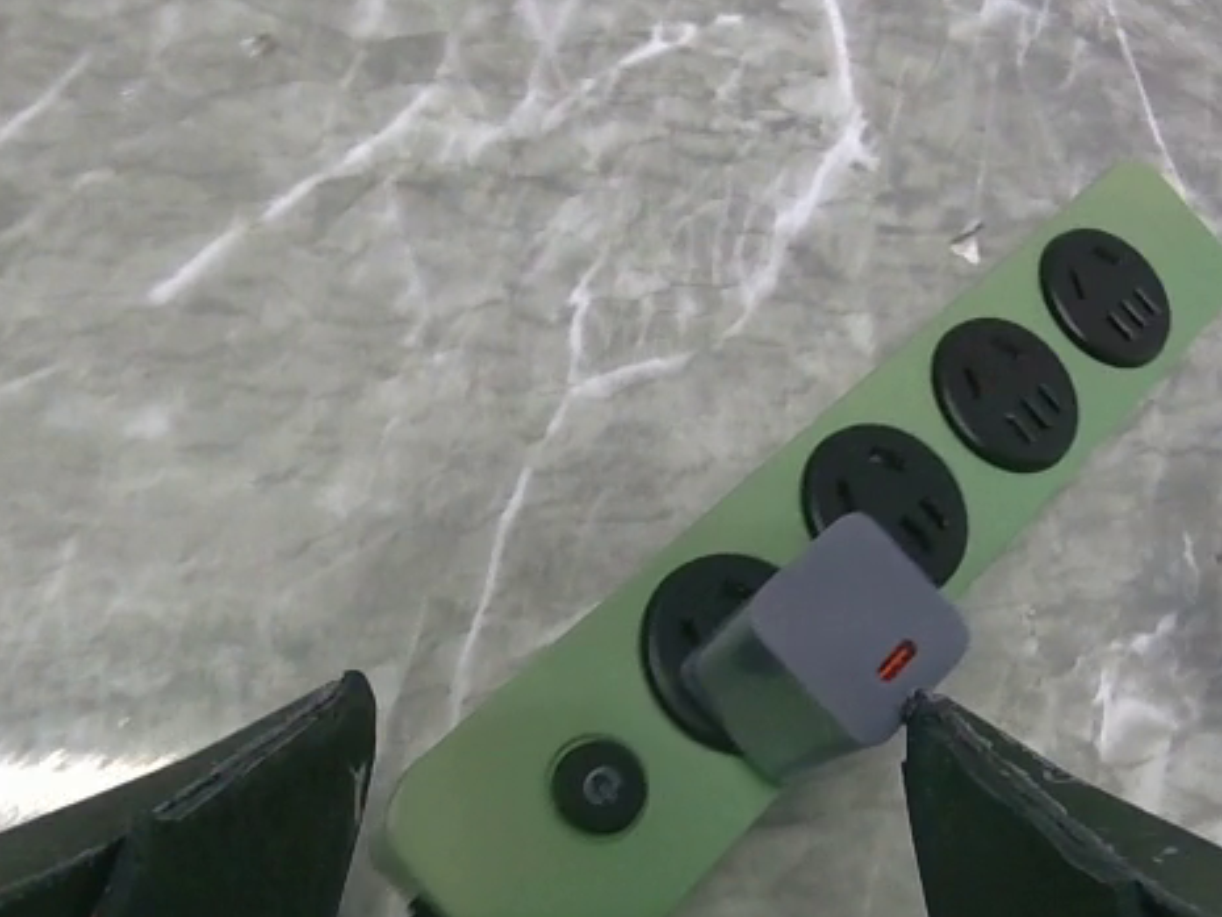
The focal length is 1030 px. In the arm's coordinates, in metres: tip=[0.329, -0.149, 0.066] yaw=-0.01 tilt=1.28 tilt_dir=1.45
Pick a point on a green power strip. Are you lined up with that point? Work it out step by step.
Green power strip: at (555, 905)
Spot straight below the gripper: (594, 744)
Gap right in the picture ≈ -0.004 m
Gap up in the picture ≈ -0.025 m
Picture right, in the arm's axes = (cos(yaw), sin(yaw)) = (cos(-0.01), sin(-0.01)) = (1.000, -0.010)
Picture up, in the arm's axes = (-sin(yaw), cos(yaw)) = (0.010, 1.000)
Move = gap right · picture right + gap up · picture up = -0.004 · (1.000, -0.010) + (-0.025) · (0.010, 1.000) = (-0.004, -0.025) m
New position = tip + move = (0.329, -0.149) + (-0.004, -0.025) = (0.325, -0.174) m
Length of the move = √((-0.004)² + (-0.025)²) = 0.025 m
Lined up (within 0.02 m)? 0.025 ≥ 0.02, so no
